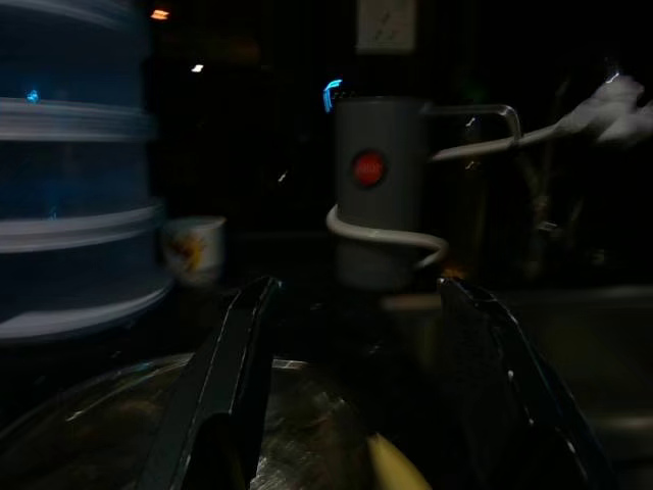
Query: Need depth of the spot at (x=381, y=195) from the camera. Tell me briefly.
Result: The distance from the camera to the spot at (x=381, y=195) is 50.9 cm.
Query: Determine whether the spot at (x=222, y=285) is positioned farther from the camera than the spot at (x=522, y=390).
Result: Yes
Query: What's the 3D distance the spot at (x=522, y=390) to the spot at (x=179, y=408)? Tell me briefly.
Result: The 3D distance between the spot at (x=522, y=390) and the spot at (x=179, y=408) comes to 5.6 cm.
Query: What's the camera depth reading for the spot at (x=6, y=363)? Tell me briefly.
Result: In this image, the depth of the spot at (x=6, y=363) is roughly 36.5 cm.
Query: camera to the spot at (x=43, y=334) distance pls
Tell me briefly.
Result: The spot at (x=43, y=334) sits 39.6 cm from the camera.
